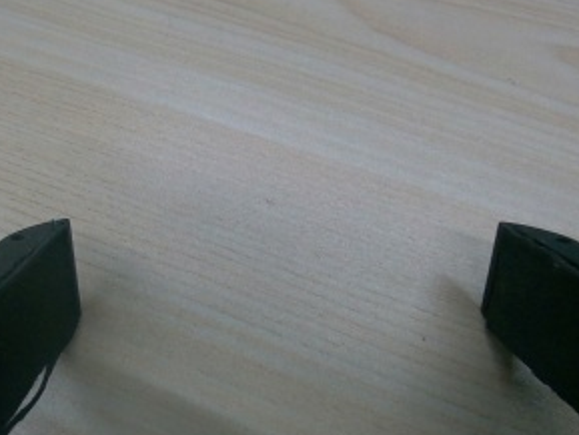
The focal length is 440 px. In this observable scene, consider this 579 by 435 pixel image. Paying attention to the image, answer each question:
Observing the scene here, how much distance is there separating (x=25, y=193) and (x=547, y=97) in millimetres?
151

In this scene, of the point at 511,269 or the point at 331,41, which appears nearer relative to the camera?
the point at 511,269

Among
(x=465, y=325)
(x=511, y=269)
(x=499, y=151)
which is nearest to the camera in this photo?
(x=511, y=269)

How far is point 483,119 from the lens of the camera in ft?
0.429

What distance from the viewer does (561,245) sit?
78 millimetres

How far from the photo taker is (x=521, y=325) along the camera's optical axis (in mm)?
82

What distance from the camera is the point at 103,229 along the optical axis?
0.342 feet

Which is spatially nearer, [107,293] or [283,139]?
[107,293]

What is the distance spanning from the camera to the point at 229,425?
8.9cm

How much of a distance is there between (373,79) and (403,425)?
0.306 feet

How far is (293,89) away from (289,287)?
0.060 metres

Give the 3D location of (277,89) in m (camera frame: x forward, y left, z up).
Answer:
(0.128, 0.004, 0.038)

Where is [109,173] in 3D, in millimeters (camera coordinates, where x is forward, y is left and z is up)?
(111, 48, 12)

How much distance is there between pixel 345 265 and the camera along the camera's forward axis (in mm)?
107

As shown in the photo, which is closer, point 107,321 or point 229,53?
point 107,321

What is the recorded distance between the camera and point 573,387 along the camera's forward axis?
73 mm

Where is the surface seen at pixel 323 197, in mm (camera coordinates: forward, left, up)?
(114, -8, 5)

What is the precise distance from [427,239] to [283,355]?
4.6cm

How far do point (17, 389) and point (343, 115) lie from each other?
0.335ft

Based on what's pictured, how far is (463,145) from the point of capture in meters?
0.126

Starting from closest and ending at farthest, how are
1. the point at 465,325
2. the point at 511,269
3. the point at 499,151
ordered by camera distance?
the point at 511,269
the point at 465,325
the point at 499,151

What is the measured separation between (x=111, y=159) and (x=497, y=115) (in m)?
0.110

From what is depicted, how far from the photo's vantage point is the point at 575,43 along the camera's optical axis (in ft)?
0.487
